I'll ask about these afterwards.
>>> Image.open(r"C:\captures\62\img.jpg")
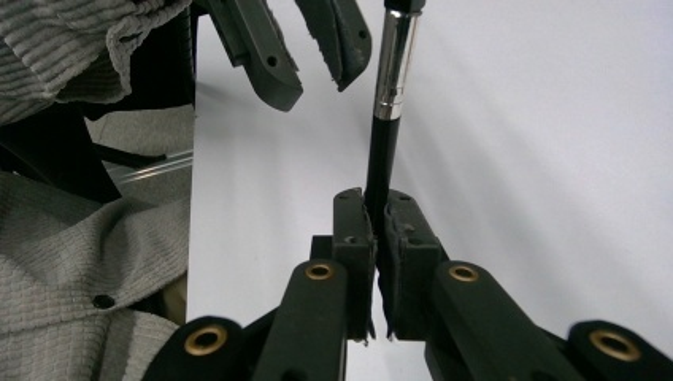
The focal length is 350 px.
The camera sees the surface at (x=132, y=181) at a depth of 1.116 metres.
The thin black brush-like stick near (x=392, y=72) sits 0.073 metres from the camera.
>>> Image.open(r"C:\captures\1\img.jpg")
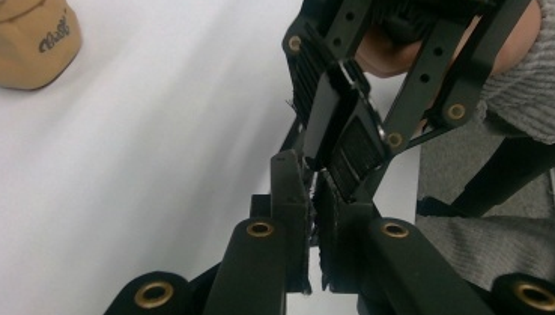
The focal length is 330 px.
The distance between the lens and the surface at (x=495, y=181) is 0.432 metres.
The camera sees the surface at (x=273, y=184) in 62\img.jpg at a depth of 0.249 metres.
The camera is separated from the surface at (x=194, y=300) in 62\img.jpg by 0.205 metres.
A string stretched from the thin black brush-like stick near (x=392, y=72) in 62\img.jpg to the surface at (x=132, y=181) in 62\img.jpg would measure 1.241 metres.
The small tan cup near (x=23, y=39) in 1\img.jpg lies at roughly 0.218 metres from the camera.
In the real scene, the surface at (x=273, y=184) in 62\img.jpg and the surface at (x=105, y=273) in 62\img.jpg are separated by 0.166 metres, point to point.
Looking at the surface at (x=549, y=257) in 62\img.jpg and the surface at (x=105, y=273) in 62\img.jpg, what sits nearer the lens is the surface at (x=549, y=257) in 62\img.jpg.
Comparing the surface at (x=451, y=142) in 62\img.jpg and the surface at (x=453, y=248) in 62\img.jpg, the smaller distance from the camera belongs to the surface at (x=453, y=248) in 62\img.jpg.
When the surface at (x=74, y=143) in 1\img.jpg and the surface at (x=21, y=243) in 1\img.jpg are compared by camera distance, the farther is the surface at (x=74, y=143) in 1\img.jpg.
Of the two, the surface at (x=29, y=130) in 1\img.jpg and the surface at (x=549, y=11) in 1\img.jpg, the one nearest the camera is the surface at (x=549, y=11) in 1\img.jpg.
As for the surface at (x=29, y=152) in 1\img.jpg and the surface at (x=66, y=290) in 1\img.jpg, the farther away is the surface at (x=29, y=152) in 1\img.jpg.
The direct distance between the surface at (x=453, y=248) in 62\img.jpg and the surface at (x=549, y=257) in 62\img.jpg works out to 0.049 metres.
